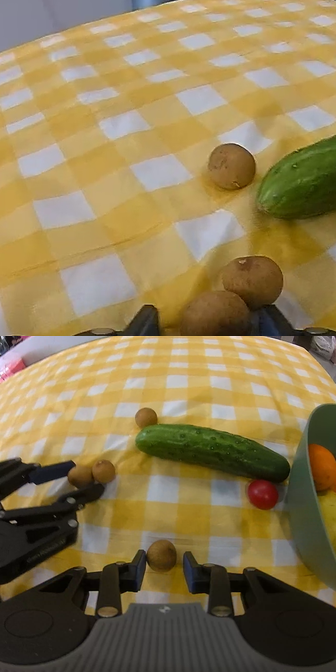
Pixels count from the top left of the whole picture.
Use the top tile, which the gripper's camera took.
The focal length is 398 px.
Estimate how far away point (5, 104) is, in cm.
29.4
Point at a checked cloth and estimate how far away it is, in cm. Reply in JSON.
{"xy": [51, 163], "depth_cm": 23.9}
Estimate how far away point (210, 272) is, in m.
0.184
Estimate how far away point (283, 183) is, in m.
0.192
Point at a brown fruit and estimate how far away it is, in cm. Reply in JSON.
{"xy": [215, 321], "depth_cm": 14.4}
